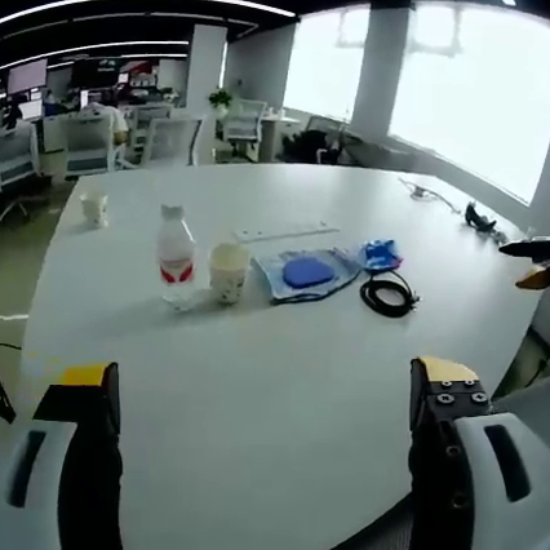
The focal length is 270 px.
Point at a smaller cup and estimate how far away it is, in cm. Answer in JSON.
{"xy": [227, 258], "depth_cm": 44.4}
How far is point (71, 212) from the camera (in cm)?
64.4
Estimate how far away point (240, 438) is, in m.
0.258
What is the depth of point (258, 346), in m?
0.378
